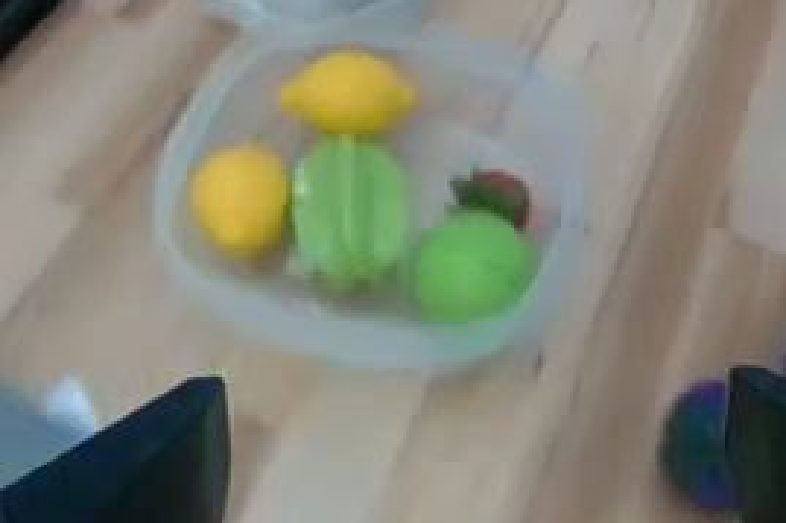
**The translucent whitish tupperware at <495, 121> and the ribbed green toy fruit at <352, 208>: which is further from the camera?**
the translucent whitish tupperware

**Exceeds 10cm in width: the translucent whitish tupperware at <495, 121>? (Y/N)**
Y

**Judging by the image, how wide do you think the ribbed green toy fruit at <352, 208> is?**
about 4.6cm

